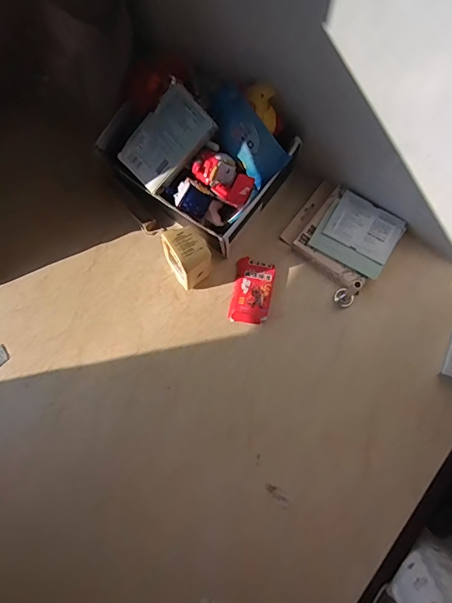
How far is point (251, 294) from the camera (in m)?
0.60
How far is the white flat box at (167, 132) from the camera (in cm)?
53.1
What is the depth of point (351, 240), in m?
0.60
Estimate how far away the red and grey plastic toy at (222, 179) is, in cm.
54.8
